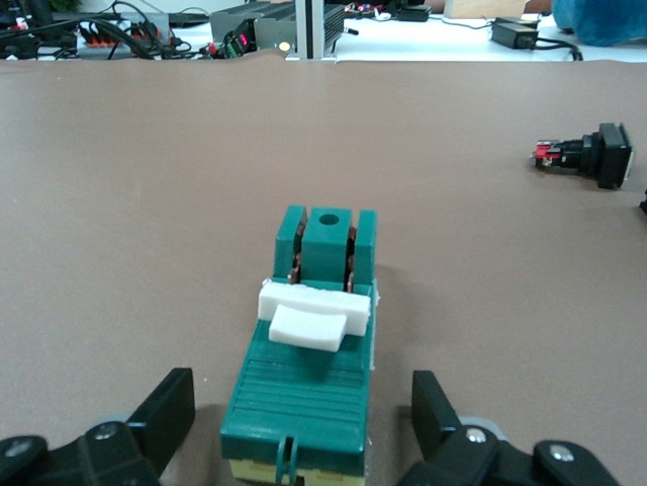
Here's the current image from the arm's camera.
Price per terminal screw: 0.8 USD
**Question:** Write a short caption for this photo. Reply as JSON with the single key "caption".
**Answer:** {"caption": "A green component with a white piece across it lies on a brown surface between two black gripper fingers."}

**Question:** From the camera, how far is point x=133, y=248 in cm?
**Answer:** 23.7

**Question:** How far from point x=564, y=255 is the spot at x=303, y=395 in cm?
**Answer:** 18.5

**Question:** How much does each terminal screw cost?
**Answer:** 0.8 USD

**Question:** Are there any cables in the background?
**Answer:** Yes, there are black cables along the top of the photo.

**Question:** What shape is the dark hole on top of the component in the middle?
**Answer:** Round

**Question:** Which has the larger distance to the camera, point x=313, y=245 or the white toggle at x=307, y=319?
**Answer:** point x=313, y=245

